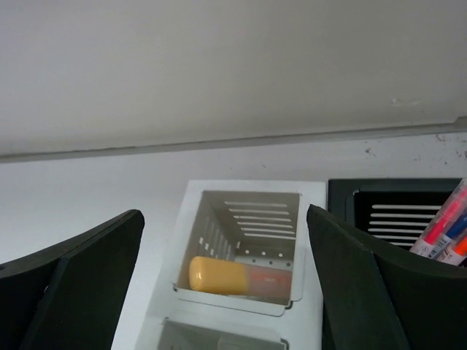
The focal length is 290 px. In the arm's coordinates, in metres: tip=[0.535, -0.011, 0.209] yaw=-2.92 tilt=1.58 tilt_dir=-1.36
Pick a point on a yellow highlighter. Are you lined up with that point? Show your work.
Yellow highlighter: at (216, 276)
Where the gripper would land if it went straight down: (259, 274)
Offset right in the image ≈ -0.024 m
Offset up in the image ≈ -0.007 m
Image right, in the arm's axes = (cos(yaw), sin(yaw)) = (cos(-2.92), sin(-2.92)) = (-0.976, -0.220)
Image up, in the arm's axes = (-sin(yaw), cos(yaw)) = (0.220, -0.976)
Move = offset right · image right + offset up · image up = -0.024 · (-0.976, -0.220) + (-0.007) · (0.220, -0.976) = (0.022, 0.012) m
Goal = tip + move = (0.535, -0.011) + (0.022, 0.012) = (0.557, 0.001) m
Distance to move = √(0.022² + 0.012²) = 0.025 m
Lined up (within 0.02 m)? 0.025 ≥ 0.02, so no
